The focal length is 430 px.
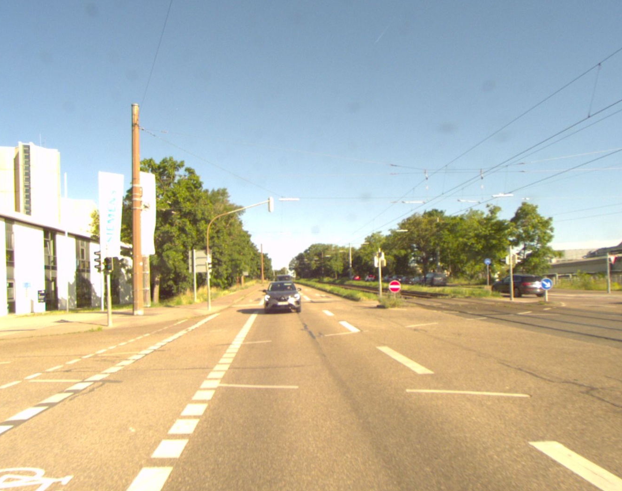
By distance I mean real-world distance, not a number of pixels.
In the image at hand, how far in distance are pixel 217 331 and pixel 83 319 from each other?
10.9 meters

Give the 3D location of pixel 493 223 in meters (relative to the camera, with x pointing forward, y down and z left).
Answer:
(58.62, -2.59, -23.30)

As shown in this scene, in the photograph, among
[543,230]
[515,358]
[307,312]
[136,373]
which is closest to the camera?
[136,373]

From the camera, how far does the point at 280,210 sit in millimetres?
24179

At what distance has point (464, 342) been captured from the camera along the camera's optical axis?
11.4 metres

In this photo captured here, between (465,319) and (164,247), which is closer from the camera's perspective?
(465,319)

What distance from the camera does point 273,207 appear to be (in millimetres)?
26293

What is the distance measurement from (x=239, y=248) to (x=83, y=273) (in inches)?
695

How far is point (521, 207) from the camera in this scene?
2188 inches

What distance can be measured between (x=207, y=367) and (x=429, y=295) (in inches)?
1163

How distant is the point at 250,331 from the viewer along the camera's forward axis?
14.2 meters

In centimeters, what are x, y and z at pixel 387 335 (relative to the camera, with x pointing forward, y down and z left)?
(1295, 277, -224)

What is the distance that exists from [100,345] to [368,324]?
30.7 feet

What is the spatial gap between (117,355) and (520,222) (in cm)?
5478

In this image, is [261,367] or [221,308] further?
[221,308]

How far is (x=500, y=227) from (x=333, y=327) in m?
46.9

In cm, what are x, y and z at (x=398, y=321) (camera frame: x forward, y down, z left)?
(1673, 300, -329)

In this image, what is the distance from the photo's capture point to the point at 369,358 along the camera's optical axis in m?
9.25

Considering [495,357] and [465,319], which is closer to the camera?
[495,357]

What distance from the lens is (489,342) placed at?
11.3 meters

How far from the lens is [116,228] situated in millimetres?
29838

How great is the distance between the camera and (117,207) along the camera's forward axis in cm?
2979

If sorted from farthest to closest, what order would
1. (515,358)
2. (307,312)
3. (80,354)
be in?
(307,312), (80,354), (515,358)
